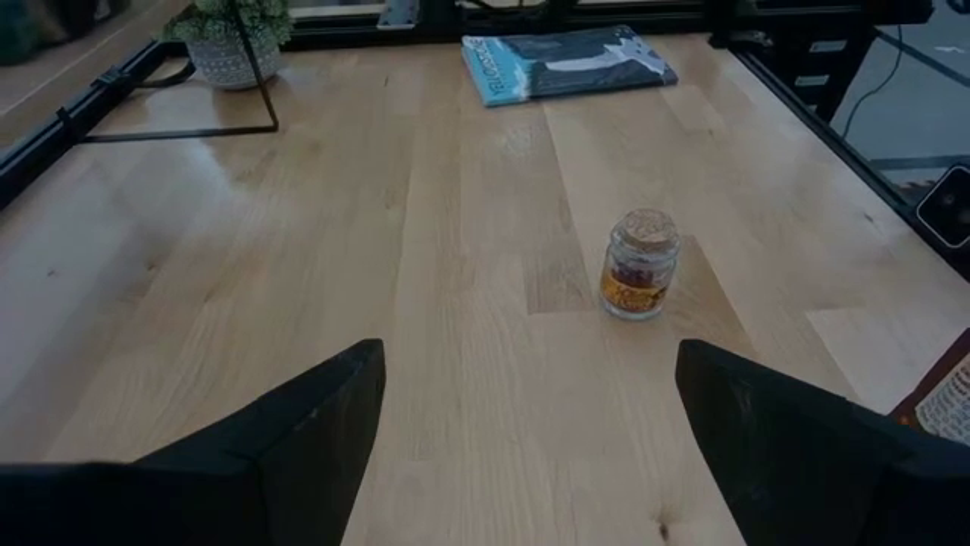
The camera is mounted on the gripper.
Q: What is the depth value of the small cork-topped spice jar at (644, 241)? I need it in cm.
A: 26.7
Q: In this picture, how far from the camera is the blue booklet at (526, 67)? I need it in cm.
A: 55.2
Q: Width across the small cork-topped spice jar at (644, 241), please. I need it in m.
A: 0.038
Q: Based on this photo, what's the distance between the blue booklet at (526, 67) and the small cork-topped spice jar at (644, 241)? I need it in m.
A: 0.361
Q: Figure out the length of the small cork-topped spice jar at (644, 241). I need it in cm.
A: 6.5
